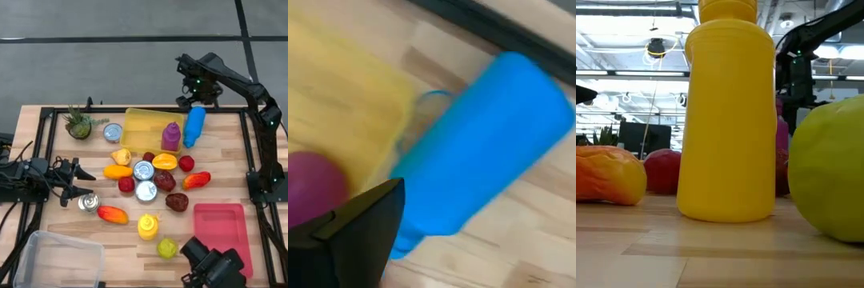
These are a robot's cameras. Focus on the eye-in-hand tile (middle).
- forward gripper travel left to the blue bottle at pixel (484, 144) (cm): 7
